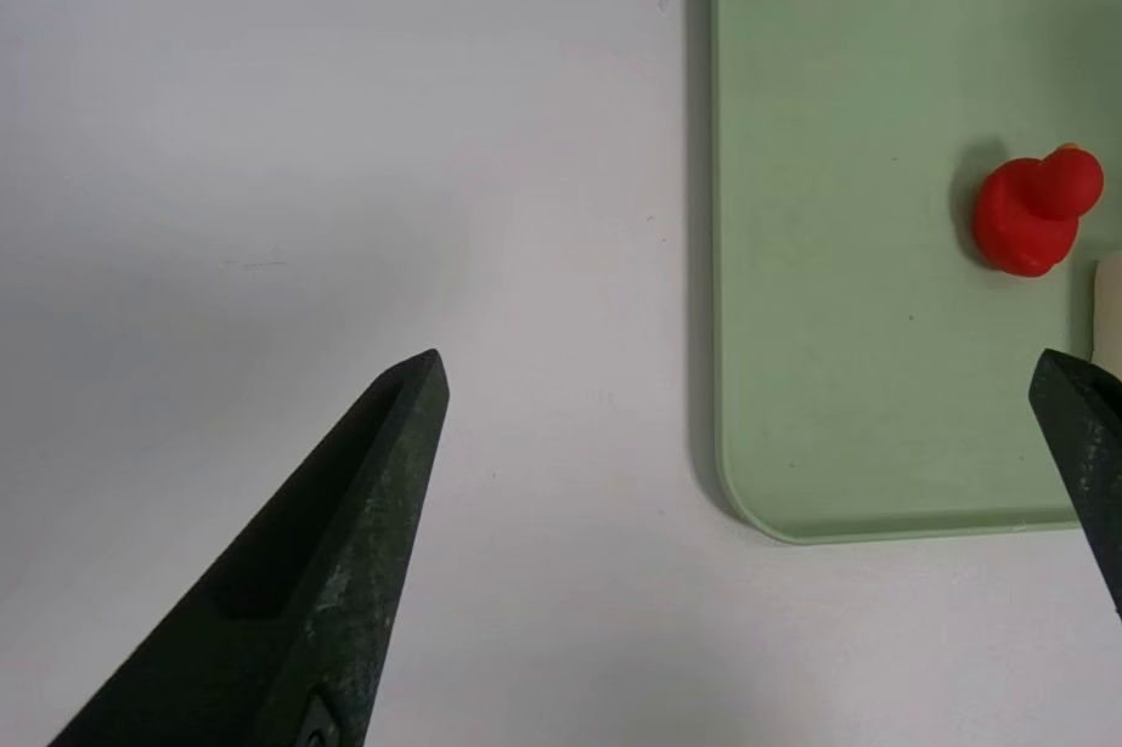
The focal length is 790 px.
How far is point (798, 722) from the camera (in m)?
0.30
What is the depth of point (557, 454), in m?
0.27
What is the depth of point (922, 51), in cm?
32.4
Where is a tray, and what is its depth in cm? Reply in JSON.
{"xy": [911, 69], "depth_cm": 32.2}
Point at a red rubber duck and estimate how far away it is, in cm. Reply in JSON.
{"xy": [1041, 194], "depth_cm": 30.3}
